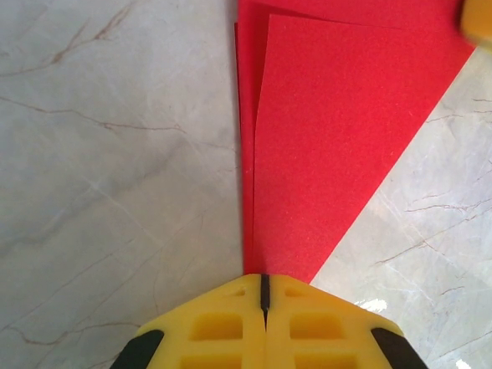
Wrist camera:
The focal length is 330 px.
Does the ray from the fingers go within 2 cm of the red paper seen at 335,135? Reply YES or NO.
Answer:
NO.
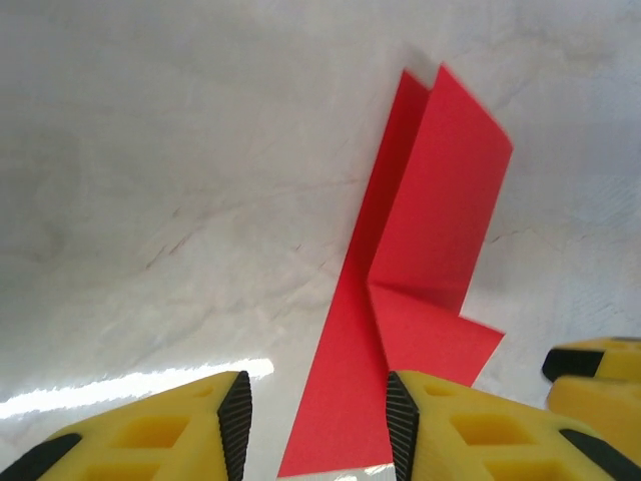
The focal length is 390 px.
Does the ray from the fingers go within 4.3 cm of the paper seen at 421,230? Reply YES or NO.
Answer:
NO.
